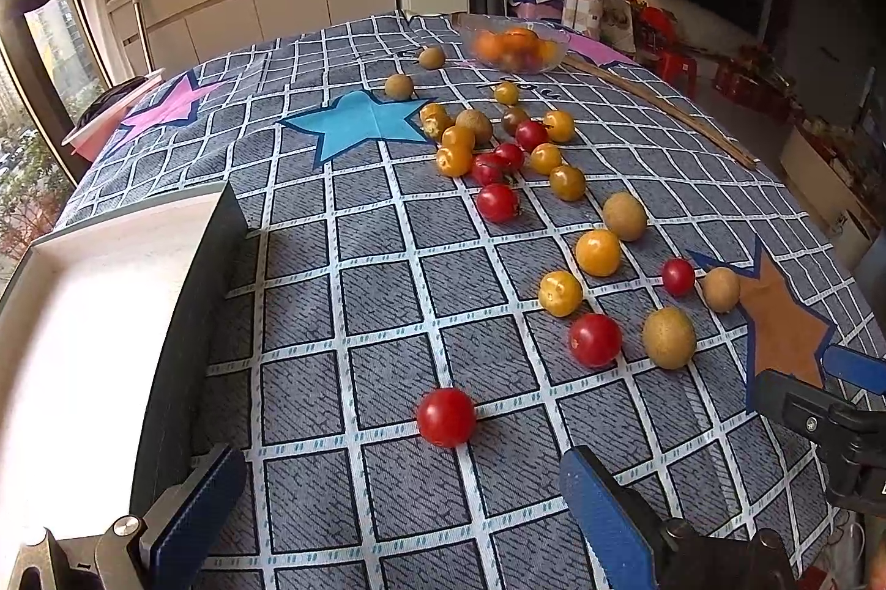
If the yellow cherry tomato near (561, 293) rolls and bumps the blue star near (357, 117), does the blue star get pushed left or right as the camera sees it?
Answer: left
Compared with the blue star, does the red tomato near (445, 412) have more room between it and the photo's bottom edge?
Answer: no
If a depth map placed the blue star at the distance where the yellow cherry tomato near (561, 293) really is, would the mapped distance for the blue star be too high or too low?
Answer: too low
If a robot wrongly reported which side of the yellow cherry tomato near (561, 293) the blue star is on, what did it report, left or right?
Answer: right
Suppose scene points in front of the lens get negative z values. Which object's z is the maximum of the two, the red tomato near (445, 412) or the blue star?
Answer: the red tomato
